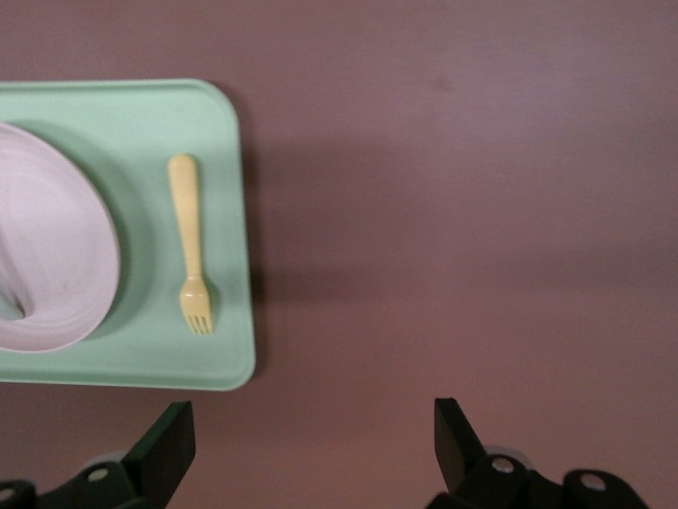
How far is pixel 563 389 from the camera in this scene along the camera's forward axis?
0.361 metres

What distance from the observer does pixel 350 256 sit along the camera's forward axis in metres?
0.339

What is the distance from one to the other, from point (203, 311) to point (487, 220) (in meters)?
0.248

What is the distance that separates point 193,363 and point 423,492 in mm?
262

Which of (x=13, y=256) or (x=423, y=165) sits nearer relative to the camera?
(x=423, y=165)

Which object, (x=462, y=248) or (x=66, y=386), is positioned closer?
(x=462, y=248)

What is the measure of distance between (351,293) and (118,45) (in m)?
0.261

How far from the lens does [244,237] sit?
334 mm

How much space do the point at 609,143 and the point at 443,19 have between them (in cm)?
15.0

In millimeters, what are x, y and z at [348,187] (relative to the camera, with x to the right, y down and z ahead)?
(5, -54, 322)

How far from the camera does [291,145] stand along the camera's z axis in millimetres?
316

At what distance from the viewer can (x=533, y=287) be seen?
335 mm

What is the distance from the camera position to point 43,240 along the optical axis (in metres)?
0.353

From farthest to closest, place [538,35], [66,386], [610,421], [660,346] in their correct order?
1. [66,386]
2. [610,421]
3. [660,346]
4. [538,35]

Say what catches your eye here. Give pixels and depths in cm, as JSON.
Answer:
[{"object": "plate", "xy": [53, 265], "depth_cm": 36.1}, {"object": "fork", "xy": [191, 245], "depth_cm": 34.0}, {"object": "tray", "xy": [222, 127], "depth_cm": 31.3}]

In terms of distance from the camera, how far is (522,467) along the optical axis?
0.339 ft

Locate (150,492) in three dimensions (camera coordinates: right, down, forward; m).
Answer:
(-0.054, 0.067, 0.115)

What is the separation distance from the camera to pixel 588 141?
0.975 feet
